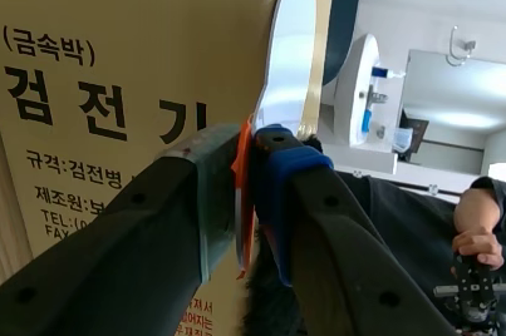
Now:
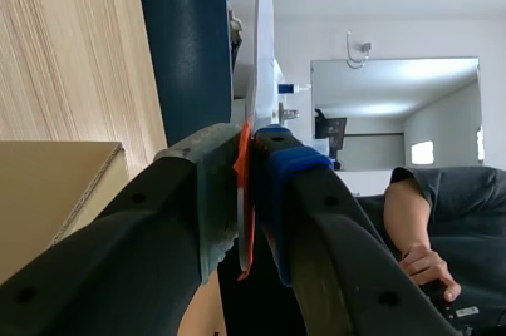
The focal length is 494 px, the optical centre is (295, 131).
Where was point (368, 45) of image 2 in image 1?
[472, 44]
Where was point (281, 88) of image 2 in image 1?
[375, 71]
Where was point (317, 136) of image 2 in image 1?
[398, 128]
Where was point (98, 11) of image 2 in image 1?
out of view
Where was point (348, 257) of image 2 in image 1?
on the gripper
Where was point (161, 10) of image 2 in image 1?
out of view
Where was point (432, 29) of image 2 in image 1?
out of view
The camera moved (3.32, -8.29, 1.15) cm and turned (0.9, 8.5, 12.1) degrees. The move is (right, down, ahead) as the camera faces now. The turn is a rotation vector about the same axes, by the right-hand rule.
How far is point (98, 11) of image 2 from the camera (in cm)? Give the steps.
Match in image 1: out of view, so can't triangulate
Depth ≈ 41.4 cm
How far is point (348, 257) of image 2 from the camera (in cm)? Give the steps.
Match in image 1: it moves with the camera, so can't triangulate
Depth ≈ 7.4 cm
